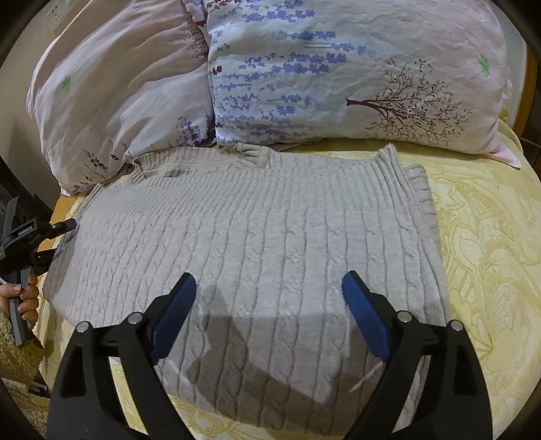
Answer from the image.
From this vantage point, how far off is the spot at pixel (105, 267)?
The camera is 0.152 m from the spot at pixel (105, 267).
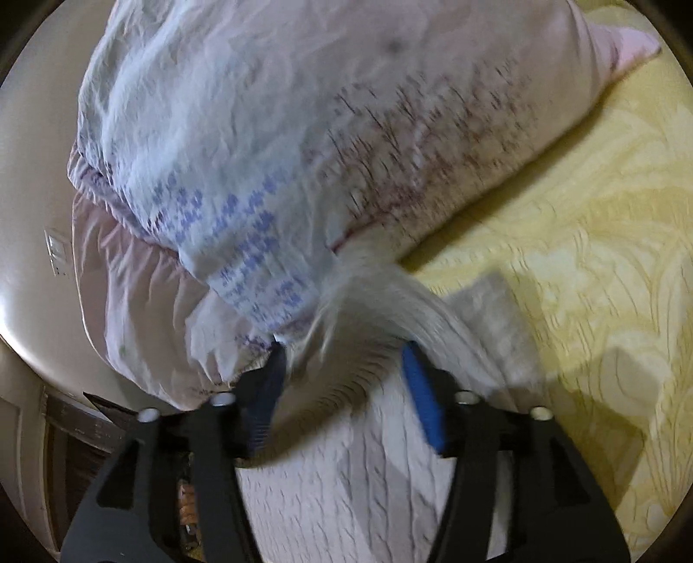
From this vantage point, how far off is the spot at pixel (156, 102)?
The camera is 0.101 m from the spot at pixel (156, 102).
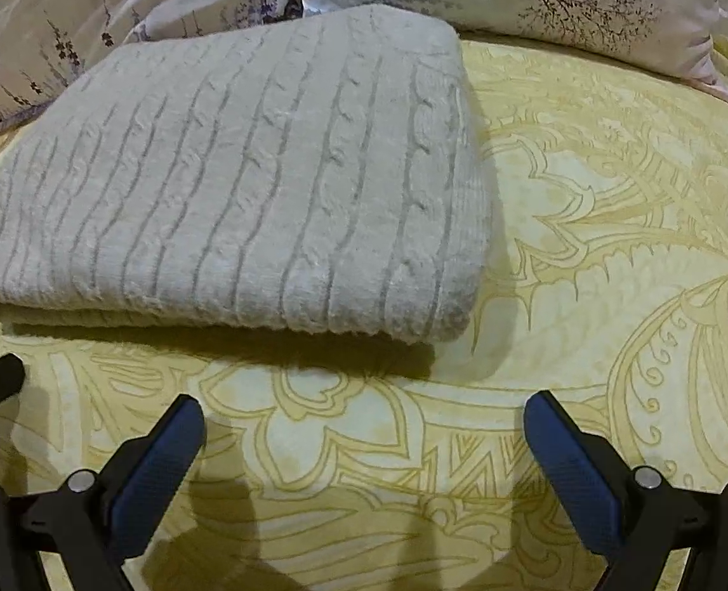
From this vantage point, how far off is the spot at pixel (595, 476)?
The camera is 0.067 m from the spot at pixel (595, 476).
